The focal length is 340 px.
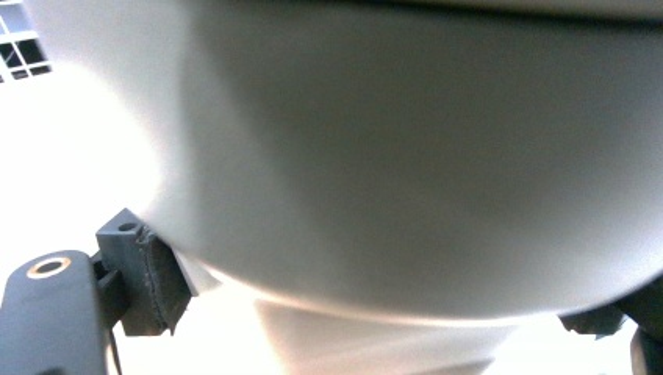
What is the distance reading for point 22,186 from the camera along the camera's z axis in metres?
0.268

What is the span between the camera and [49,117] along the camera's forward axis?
0.344m

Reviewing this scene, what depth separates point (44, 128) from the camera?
12.97 inches

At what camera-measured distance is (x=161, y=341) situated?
185 mm

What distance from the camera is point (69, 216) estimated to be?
248mm

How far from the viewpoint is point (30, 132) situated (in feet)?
1.065

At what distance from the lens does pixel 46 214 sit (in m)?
0.249

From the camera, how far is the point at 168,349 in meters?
0.182

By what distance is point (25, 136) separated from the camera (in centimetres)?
31.9
